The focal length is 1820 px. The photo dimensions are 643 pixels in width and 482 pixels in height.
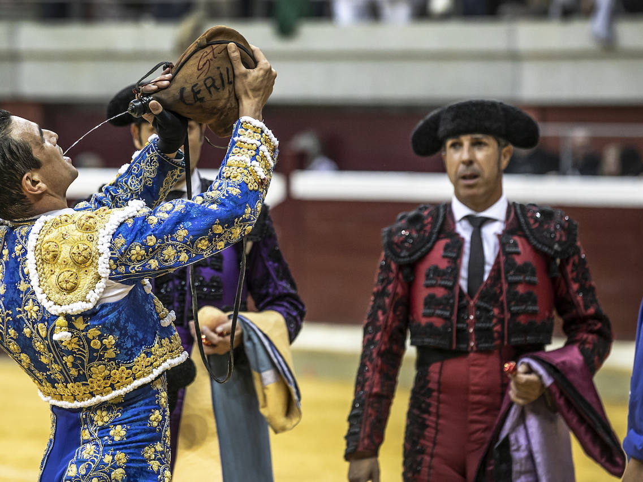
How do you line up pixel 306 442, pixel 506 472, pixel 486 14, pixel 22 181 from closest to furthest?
pixel 22 181, pixel 506 472, pixel 306 442, pixel 486 14

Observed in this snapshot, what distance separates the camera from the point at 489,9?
2202cm

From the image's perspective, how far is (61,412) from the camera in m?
4.01

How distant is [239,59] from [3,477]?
6353 mm

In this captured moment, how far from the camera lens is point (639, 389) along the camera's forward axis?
3568 mm

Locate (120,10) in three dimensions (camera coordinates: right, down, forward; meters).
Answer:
(-2.84, -3.27, 25.82)

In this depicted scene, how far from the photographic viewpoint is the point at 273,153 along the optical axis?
3.88 meters

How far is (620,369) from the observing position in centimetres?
1355

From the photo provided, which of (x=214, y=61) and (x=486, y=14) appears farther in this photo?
(x=486, y=14)

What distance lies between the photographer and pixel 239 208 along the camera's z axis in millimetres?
3636

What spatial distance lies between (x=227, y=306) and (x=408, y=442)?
0.69 meters

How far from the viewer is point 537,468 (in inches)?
206

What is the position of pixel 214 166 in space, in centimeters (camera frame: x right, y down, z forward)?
(-137, -95, 2340)

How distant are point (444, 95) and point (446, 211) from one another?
16.8 metres

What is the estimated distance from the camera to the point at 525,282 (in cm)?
549

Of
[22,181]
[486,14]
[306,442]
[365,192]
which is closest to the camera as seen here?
[22,181]

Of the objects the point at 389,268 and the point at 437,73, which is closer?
the point at 389,268

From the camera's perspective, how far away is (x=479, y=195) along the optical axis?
5695 mm

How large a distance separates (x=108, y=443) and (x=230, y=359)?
68 cm

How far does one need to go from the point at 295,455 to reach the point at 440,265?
5.27m

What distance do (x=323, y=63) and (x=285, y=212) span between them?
263 inches

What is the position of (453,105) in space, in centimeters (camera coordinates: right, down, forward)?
(42, -43, 582)
